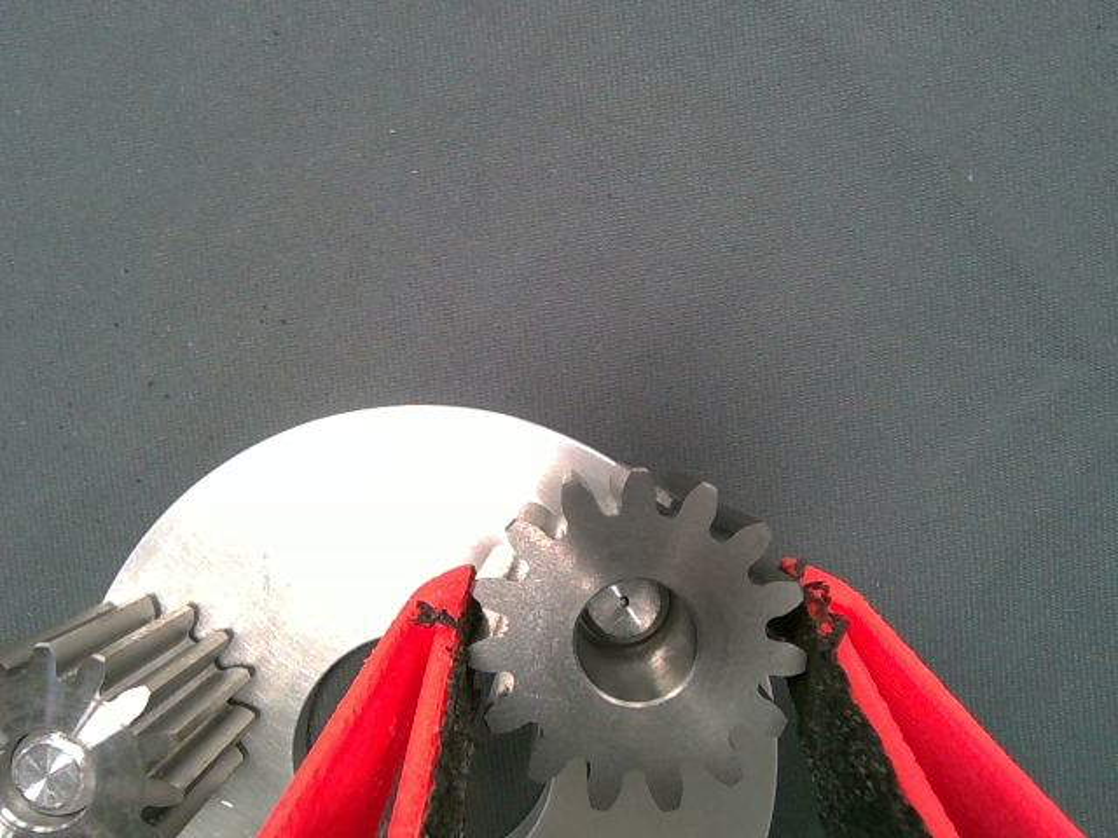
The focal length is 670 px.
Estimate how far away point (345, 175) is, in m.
0.131
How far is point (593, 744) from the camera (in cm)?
7.9
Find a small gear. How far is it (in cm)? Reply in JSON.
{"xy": [631, 641], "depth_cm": 9.1}
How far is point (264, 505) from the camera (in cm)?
12.6
